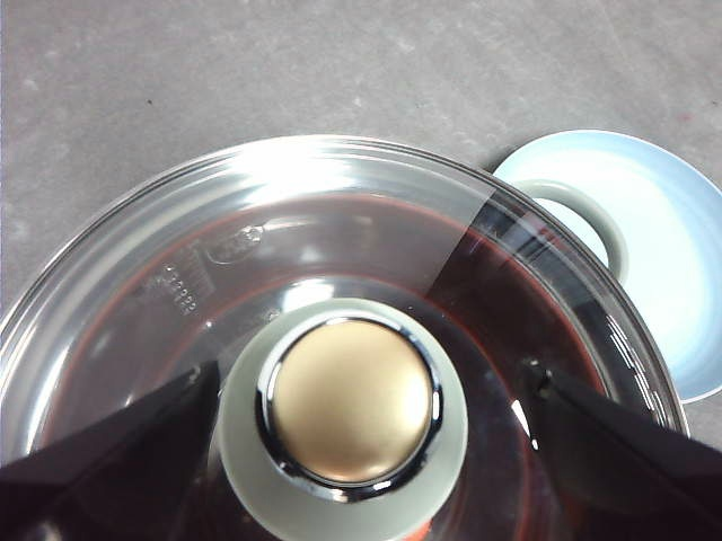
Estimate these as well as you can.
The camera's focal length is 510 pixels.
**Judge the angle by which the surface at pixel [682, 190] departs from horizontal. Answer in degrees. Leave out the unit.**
45

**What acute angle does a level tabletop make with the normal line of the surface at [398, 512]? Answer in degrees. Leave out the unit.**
71

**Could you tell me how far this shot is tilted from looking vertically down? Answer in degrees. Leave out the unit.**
24

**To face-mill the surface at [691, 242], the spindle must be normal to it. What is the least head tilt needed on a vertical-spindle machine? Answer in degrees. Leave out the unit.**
9

